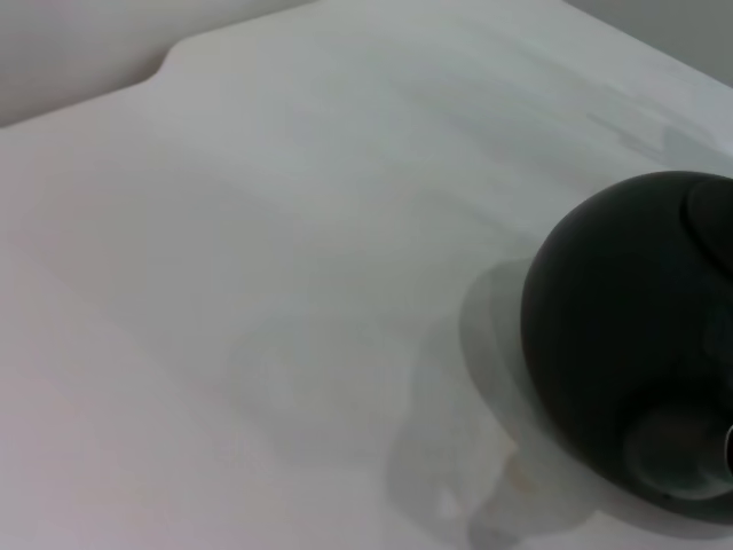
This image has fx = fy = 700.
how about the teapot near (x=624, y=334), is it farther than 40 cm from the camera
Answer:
Nope
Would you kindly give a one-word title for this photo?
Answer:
Teapot
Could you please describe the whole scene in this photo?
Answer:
A dark, rounded object that looks like a teapot, with a short spout-like part, sits on a pale, smooth surface at the right and is cut off by the photo's edge. Soft shadows fall on the surface around it, and the rest of the surface is mostly empty.
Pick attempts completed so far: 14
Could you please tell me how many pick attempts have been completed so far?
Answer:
So far, 14 pick attempts have been completed.
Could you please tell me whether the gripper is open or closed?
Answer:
I can't tell, because no gripper fingers are clearly visible in the photo.
